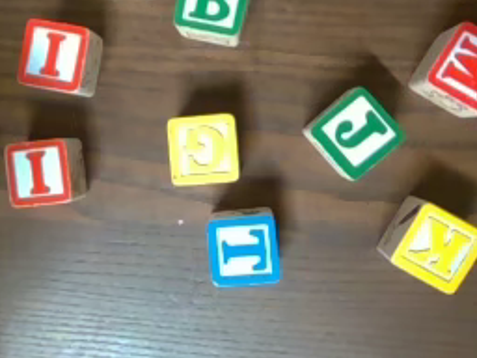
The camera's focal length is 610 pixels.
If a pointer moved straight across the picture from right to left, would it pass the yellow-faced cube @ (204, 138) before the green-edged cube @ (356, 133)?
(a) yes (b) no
b
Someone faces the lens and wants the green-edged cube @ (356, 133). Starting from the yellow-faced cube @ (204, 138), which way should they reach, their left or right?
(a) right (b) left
b
